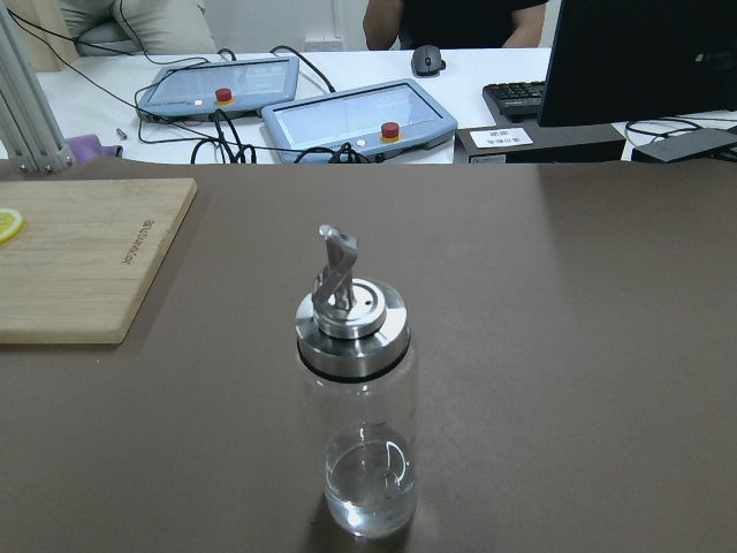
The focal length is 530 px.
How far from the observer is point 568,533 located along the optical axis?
1.060ft

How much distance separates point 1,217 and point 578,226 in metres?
0.600

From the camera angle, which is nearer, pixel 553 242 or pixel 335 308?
pixel 335 308

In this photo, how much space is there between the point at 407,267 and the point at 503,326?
0.362ft

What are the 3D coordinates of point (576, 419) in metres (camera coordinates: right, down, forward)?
(0.148, 0.104, 0.381)

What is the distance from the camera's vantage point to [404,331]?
0.239m

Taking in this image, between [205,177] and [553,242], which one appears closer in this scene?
[553,242]

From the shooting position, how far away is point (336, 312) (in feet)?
0.756

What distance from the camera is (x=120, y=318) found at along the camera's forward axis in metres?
0.451

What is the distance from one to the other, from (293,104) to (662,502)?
2.742 feet

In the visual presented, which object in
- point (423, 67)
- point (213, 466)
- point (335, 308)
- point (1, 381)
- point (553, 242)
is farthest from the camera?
point (423, 67)

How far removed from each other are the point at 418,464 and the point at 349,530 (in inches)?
2.52

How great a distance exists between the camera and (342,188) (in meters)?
0.617

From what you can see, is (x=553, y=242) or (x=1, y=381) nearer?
(x=1, y=381)

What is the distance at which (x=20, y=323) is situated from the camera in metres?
0.453

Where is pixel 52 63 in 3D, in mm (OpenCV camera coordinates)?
(-738, -490, 1232)

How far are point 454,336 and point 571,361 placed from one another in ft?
0.306

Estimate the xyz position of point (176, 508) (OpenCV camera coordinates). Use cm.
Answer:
(-12.5, 15.1, 34.4)

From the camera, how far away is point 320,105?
37.69 inches

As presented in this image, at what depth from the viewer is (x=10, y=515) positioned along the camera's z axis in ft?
1.126

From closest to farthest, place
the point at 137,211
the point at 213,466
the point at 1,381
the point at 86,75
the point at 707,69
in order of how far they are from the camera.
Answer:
the point at 213,466
the point at 1,381
the point at 137,211
the point at 707,69
the point at 86,75

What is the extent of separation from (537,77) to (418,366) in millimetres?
866

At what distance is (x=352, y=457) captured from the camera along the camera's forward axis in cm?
26.9
